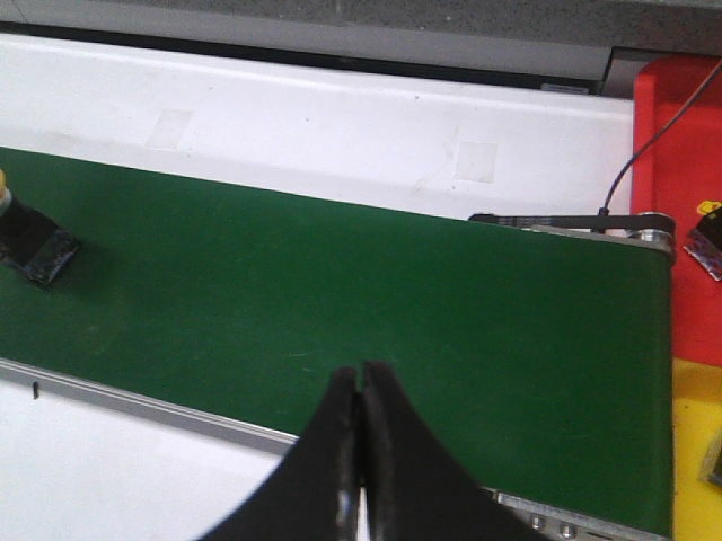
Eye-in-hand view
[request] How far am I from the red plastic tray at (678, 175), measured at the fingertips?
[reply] The red plastic tray at (678, 175) is 39.4 cm away.
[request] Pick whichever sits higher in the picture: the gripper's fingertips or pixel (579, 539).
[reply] The gripper's fingertips are higher in the picture.
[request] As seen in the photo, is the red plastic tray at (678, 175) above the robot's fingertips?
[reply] Yes.
